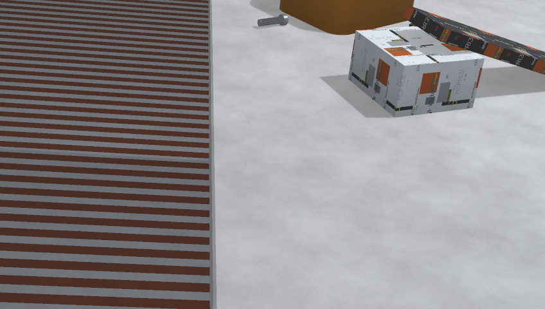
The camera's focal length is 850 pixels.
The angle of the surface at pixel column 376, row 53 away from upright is 0°.
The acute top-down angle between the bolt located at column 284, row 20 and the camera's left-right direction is 34°.
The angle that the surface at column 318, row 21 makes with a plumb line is 0°.
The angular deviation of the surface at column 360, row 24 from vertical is 0°.
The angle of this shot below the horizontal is 29°.
